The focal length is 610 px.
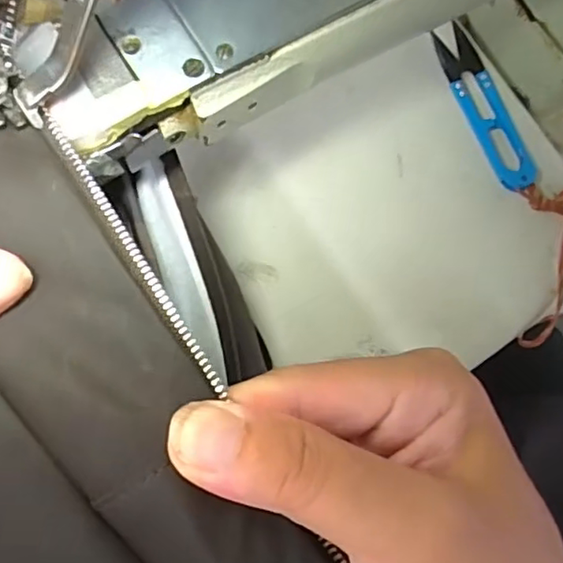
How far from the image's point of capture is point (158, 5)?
7.56 inches

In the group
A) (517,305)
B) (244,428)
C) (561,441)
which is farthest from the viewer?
(561,441)

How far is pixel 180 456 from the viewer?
0.143m

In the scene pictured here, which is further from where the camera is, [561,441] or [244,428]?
[561,441]

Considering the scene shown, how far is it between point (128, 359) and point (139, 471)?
2.8 centimetres

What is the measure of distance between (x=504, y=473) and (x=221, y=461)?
0.075 meters

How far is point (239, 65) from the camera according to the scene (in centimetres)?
19.1

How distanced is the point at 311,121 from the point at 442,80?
75mm

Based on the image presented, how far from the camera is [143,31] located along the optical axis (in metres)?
0.190

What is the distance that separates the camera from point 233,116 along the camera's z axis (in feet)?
0.692

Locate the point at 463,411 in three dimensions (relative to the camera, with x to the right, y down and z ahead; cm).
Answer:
(5.0, 3.6, 16.7)

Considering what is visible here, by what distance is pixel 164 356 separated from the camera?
6.15 inches

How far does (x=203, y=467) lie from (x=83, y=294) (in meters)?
0.056

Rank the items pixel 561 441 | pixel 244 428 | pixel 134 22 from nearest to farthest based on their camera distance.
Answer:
pixel 244 428, pixel 134 22, pixel 561 441

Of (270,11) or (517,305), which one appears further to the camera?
(517,305)

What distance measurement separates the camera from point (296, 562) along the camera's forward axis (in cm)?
14.9

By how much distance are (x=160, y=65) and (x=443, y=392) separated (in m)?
0.129

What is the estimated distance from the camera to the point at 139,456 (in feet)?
0.488

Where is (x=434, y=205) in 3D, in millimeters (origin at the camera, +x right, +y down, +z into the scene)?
(82, -41, 325)

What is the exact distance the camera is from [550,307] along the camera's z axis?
0.315 meters

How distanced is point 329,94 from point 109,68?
16.9 cm

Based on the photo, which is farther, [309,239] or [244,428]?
[309,239]

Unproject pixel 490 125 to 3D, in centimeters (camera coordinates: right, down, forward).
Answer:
(11.3, -8.4, 32.7)
